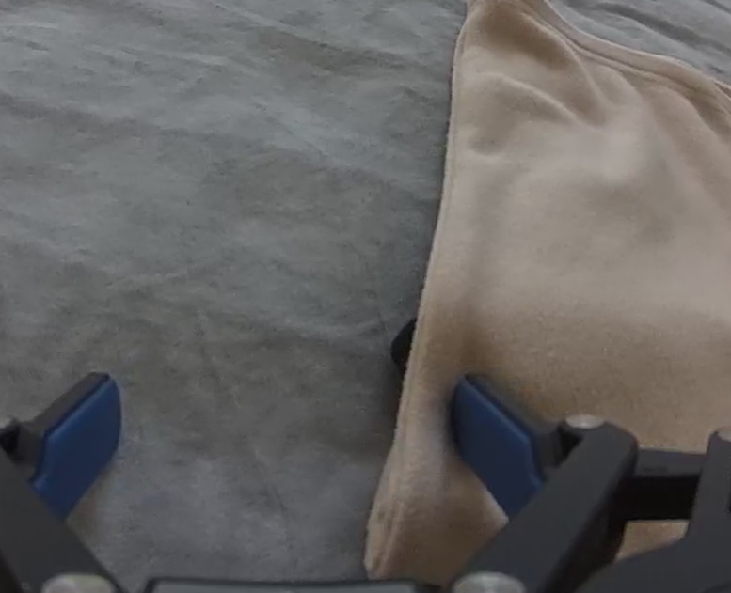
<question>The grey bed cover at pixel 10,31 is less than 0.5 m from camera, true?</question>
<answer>Yes.</answer>
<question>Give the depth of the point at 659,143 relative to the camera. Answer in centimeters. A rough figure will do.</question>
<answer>Somewhere near 25 cm.</answer>
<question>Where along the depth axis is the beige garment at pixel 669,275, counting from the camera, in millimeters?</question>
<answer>I'd estimate 198 mm.</answer>
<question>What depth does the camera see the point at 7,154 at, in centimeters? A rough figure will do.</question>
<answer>I'd say 19 cm.</answer>
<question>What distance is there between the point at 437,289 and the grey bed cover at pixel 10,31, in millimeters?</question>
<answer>That's roughly 175 mm.</answer>
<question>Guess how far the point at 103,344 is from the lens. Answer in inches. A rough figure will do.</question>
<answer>That's 6 in.</answer>
